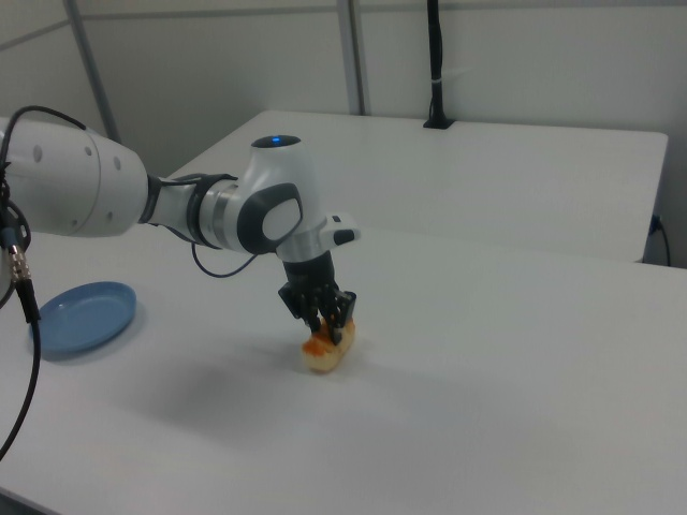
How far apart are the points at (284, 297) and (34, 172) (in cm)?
51.9
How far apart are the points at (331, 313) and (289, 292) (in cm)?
8.0
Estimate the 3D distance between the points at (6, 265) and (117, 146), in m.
0.188
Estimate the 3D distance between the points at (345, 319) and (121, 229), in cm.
42.0
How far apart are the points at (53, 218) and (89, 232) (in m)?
0.046
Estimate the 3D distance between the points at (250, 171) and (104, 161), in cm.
24.4
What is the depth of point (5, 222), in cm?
54.3
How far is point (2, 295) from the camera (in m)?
0.538
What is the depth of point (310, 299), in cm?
102.4
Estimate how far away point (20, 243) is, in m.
0.558
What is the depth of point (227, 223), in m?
0.833
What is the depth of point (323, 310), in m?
1.014
